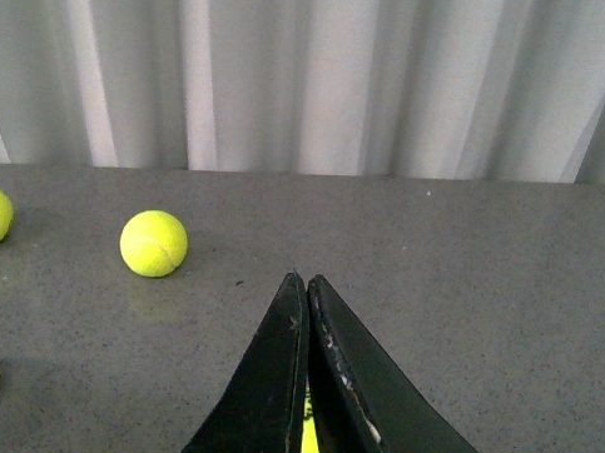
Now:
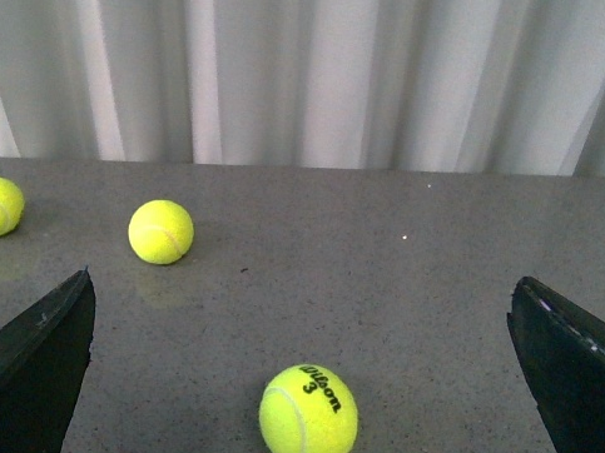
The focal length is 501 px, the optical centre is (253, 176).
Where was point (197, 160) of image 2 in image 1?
[192, 167]
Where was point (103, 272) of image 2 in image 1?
[94, 285]
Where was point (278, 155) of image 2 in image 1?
[275, 161]
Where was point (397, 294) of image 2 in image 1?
[397, 308]
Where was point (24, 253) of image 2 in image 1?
[12, 264]
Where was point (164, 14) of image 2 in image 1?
[158, 17]
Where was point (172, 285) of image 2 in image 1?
[165, 299]
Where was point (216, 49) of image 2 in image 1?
[211, 54]
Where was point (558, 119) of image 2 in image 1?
[559, 125]
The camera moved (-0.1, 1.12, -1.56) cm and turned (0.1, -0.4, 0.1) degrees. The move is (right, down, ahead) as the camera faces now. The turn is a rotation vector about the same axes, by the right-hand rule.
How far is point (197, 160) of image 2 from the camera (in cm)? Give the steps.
Same point in image 1: (192, 167)
Lens distortion: small
Without the rotation = (192, 167) rotated by (-0.1, 0.4, -0.1) degrees = (196, 168)
Disparity in y = 168 − 160 = 8 px, too small to triangulate
Depth by eye ≈ 74.3 cm
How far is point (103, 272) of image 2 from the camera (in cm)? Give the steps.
Same point in image 1: (94, 285)
Lens distortion: small
Without the rotation = (94, 285) rotated by (-0.1, 0.4, -0.1) degrees = (98, 286)
Disparity in y = 286 − 272 = 14 px
Pixels from centre = 286 − 176 = 110 px
Depth = (focal length × move down − pixels from centre × move ahead) ÷ disparity = (501 × 1.12 − 110 × (-1.56)) ÷ 14 = (561.12 − (-171.6)) ÷ 14 = 732.72 ÷ 14 = 52.3 cm
